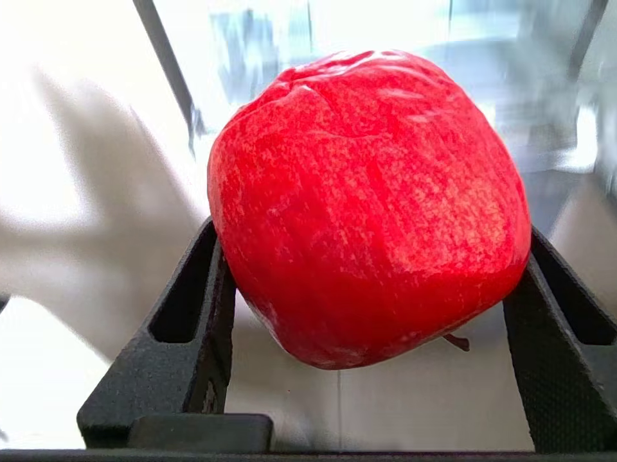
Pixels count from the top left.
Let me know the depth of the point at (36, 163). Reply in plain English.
Roughly 74.4 cm.

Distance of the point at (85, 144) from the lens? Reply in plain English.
I'd estimate 71.3 cm.

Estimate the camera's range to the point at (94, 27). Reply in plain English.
Close to 56.1 cm.

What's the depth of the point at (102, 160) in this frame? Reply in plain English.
Somewhere near 73.7 cm.

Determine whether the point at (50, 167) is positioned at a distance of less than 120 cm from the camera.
yes

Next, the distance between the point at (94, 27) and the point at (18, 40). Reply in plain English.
Just about 10.9 cm.

